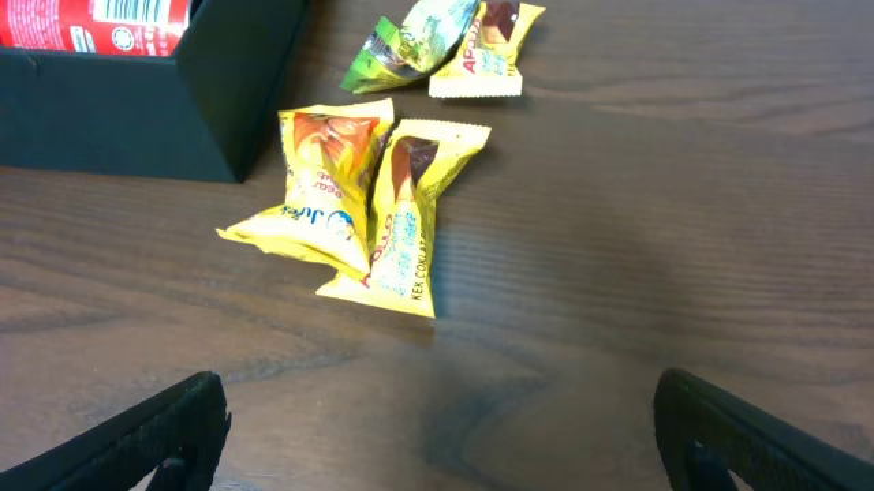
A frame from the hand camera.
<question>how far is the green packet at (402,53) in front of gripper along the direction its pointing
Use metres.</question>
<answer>0.208 m along the approach axis.</answer>
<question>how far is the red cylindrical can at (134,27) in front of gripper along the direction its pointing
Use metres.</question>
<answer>0.144 m along the approach axis.</answer>
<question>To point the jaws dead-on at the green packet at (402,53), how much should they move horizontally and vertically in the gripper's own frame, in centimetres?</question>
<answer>Go 1.9 cm left and 6.5 cm up.</answer>
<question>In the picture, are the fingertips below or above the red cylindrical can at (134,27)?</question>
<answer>The fingertips appear below the red cylindrical can at (134,27) in the picture.</answer>
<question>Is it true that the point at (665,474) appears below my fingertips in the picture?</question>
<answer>Yes.</answer>
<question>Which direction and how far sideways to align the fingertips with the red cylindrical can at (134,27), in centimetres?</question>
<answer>13.3 cm left or so.</answer>
